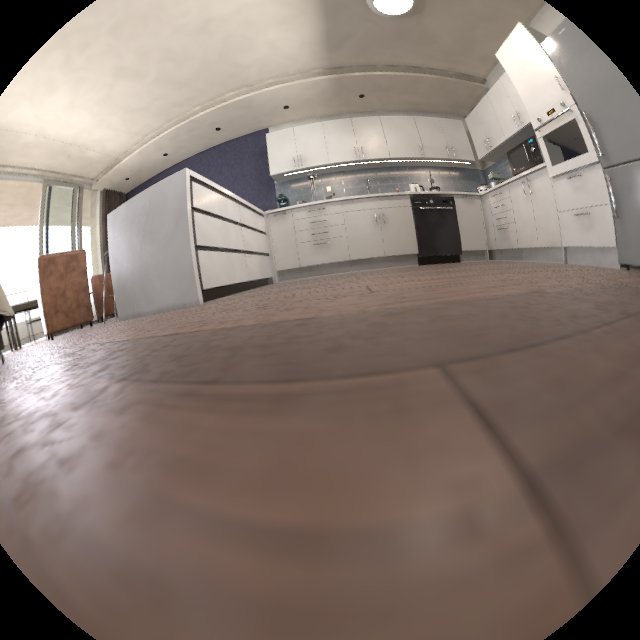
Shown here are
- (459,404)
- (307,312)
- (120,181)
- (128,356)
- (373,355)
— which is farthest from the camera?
(120,181)

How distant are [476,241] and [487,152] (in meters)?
1.356

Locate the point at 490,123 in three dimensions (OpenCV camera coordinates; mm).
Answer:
(2190, -2523, 1678)

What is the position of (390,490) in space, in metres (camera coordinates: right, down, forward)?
(0.026, 0.062, 0.068)

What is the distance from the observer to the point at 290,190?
3091 millimetres

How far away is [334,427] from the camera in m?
0.112

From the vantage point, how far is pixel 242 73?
5.316 ft

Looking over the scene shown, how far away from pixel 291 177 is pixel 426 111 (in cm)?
258.7

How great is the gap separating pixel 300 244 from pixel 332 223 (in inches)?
17.95

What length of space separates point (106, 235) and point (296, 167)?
3.789m

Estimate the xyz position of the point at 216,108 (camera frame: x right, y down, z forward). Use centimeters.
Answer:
(-139.9, -286.0, 204.2)

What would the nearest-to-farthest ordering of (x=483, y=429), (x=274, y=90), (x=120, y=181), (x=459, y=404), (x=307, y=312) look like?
(x=483, y=429)
(x=459, y=404)
(x=307, y=312)
(x=274, y=90)
(x=120, y=181)

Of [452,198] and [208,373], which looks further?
[452,198]

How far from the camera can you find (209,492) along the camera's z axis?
2.83 inches

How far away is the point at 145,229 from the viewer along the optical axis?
121.5 cm

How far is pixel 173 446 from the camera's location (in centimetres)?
10.1

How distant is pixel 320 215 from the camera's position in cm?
259.8

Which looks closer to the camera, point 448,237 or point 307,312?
point 307,312

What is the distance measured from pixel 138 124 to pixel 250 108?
1708 mm

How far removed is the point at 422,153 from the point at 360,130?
90.5 cm

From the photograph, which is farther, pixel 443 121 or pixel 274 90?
pixel 443 121

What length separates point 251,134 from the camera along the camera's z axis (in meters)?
2.909

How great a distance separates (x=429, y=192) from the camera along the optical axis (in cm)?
233.6
